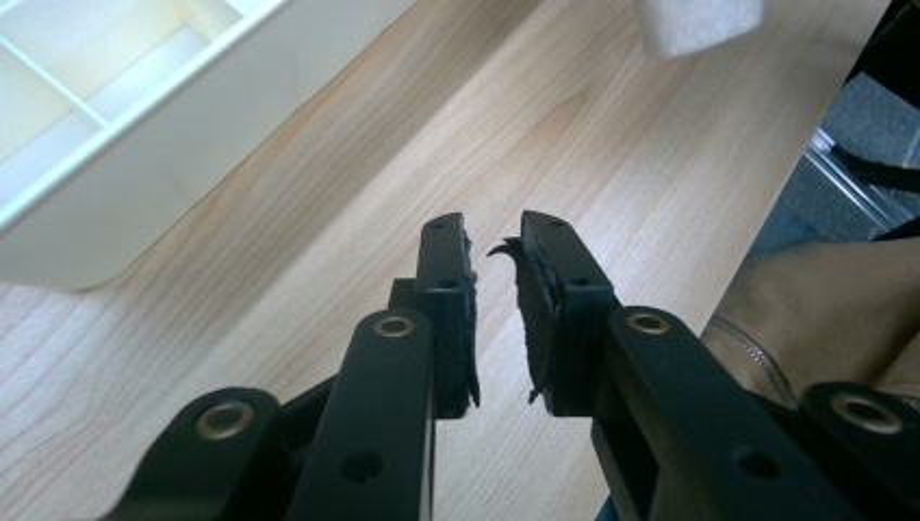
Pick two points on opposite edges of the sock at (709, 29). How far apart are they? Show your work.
Real span ≈ 4.1 cm
Edges: (643, 29), (751, 29)
Span in the image = 751 - 643 = 108 px
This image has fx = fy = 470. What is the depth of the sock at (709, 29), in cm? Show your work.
Distance from the camera = focal length × real span / span in the image = 470 × 4.1 / 108 = 17.8 cm
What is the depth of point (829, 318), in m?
0.26
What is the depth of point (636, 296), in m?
0.23
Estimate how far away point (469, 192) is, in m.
0.22
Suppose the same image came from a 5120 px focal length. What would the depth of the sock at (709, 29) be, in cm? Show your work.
Distance from the camera = focal length × real span / span in the image = 5120 × 4.1 / 108 = 194.4 cm
